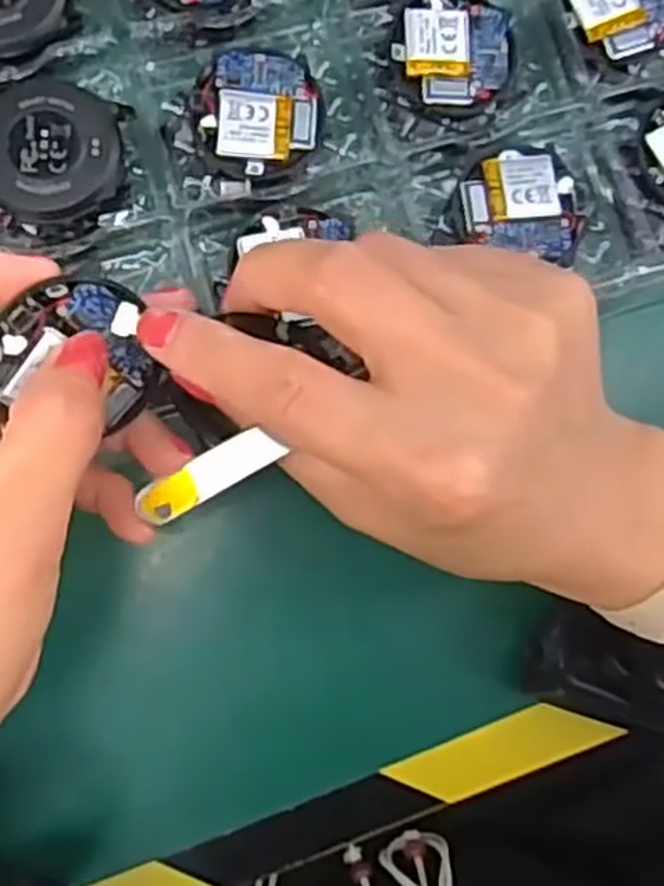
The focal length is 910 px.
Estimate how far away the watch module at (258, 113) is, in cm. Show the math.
Edges: (258, 49), (258, 178)
Actual size ≈ 4.2 cm
Size in the image = 178 − 49 = 129 px
Distance from the camera = focal length × actual size / size in the image = 910 × 4.2 / 129 = 29.6 cm
